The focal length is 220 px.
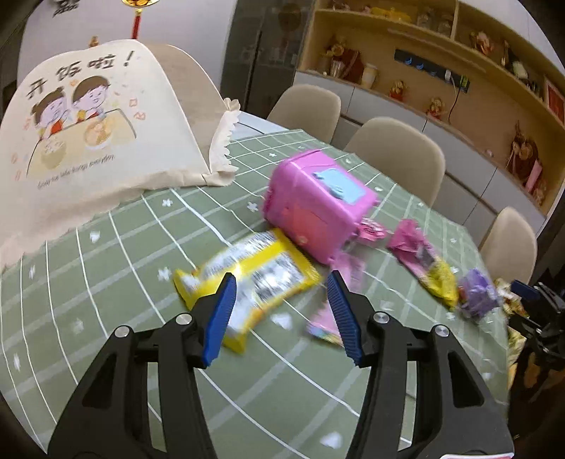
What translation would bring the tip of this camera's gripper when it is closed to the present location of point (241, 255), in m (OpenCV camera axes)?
(-0.031, -0.011, 0.040)

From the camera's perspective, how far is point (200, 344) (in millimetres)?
66

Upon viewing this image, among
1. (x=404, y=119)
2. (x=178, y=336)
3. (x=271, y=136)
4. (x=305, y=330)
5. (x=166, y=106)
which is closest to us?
(x=178, y=336)

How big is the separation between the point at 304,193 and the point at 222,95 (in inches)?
75.01

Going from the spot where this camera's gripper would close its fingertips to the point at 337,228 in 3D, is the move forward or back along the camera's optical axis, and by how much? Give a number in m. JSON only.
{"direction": "forward", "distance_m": 0.048}

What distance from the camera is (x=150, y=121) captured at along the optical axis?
0.700 feet

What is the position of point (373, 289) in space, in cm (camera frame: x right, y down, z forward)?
(9.5, 6.6, 20.2)

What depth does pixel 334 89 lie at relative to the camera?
101.4 cm

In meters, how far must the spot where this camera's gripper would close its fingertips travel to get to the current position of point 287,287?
0.046

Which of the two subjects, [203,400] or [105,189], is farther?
[105,189]

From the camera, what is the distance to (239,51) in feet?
4.262

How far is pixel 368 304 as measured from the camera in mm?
87

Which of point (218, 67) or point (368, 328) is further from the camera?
point (218, 67)

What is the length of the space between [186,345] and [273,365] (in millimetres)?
93

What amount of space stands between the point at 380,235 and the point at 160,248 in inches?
9.71

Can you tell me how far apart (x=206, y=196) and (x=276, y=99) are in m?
1.340

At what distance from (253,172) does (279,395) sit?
294mm

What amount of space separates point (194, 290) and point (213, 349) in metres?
0.080

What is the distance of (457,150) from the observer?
0.708 meters

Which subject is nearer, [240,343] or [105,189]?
[240,343]

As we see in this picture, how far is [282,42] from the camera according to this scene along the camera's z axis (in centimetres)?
106.9

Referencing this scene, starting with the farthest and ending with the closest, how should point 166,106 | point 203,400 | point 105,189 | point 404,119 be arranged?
point 404,119, point 166,106, point 105,189, point 203,400

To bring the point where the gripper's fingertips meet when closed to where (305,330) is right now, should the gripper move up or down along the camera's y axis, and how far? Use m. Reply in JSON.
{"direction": "down", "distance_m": 0.048}

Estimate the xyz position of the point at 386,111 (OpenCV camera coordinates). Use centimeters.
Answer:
(52.5, -56.4, 88.2)

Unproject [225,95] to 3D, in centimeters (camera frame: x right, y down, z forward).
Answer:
(-48.5, -113.1, 160.4)

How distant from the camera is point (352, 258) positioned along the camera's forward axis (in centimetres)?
23.1

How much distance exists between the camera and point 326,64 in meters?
1.094
